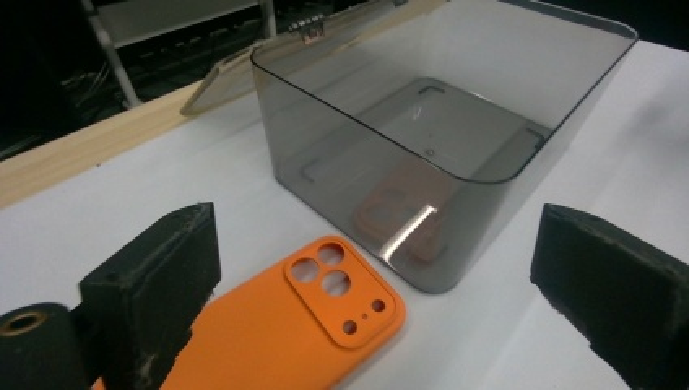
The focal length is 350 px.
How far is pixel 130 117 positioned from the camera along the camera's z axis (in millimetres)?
368

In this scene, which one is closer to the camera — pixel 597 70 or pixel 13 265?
pixel 13 265

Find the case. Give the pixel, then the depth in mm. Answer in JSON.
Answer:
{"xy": [325, 325], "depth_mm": 185}

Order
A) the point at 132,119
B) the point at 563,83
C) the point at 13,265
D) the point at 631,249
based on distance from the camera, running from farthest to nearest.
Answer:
the point at 132,119 → the point at 563,83 → the point at 13,265 → the point at 631,249

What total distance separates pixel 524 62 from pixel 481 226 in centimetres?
22.0

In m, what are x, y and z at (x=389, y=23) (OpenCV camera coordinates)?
(0.039, -0.152, 0.312)

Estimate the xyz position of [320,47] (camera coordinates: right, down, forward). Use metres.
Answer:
(-0.018, -0.113, 0.269)

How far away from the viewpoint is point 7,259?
226 mm

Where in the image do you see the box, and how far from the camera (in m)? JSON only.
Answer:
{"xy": [366, 155], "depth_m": 0.178}

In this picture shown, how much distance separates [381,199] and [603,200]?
0.199 meters

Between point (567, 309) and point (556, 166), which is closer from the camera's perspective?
point (567, 309)

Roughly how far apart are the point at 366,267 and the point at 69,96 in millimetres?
1368

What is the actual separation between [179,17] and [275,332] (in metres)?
1.623

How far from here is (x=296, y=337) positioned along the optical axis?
0.184m

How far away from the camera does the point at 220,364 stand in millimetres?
175

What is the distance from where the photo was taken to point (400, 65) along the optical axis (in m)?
0.361

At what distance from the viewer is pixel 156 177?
0.279 meters

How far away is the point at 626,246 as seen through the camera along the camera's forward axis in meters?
0.065

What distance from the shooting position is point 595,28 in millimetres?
263
